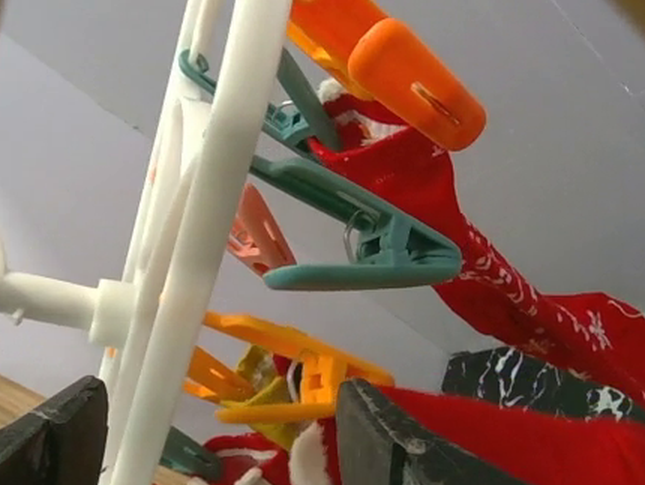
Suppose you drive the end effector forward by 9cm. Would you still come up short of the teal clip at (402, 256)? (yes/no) no
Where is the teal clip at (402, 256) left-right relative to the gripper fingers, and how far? Around 5.2cm right.
